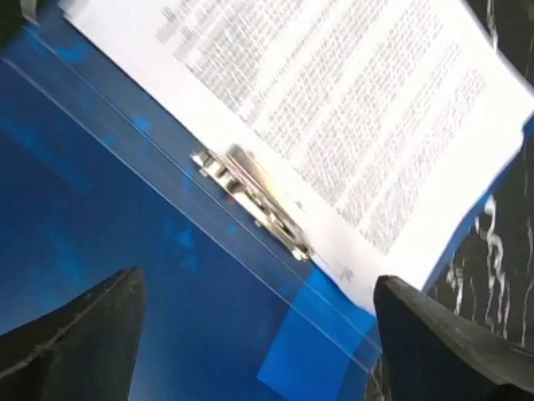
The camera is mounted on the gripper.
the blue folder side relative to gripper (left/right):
Left.
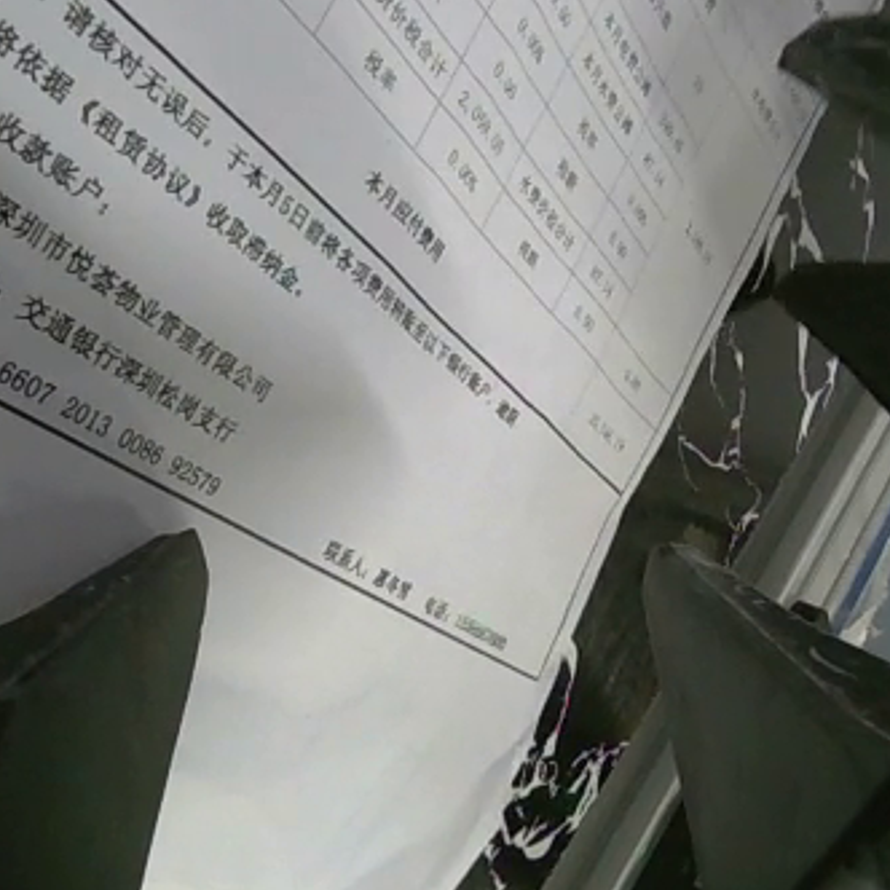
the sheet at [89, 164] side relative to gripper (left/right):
Left.
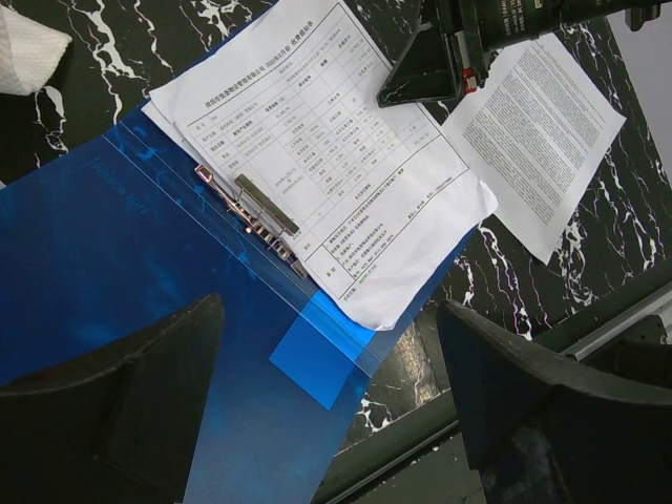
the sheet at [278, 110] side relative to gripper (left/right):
Left.
